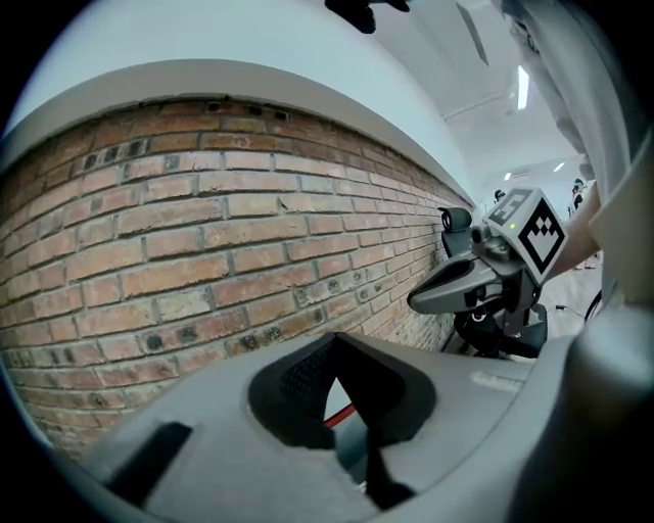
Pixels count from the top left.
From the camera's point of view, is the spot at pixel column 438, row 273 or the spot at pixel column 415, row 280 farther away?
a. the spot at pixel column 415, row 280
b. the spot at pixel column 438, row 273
a
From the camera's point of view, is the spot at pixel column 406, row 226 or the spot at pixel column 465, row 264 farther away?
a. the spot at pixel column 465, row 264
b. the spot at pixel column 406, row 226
b
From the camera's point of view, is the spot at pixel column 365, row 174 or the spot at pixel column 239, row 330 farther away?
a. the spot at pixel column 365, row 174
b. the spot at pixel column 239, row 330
a
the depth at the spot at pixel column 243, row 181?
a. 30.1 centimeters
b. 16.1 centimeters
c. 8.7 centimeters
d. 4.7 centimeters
a
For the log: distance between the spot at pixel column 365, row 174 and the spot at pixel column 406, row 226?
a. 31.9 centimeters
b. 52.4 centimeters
a
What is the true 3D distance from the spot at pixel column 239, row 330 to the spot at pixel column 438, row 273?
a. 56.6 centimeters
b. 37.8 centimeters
b
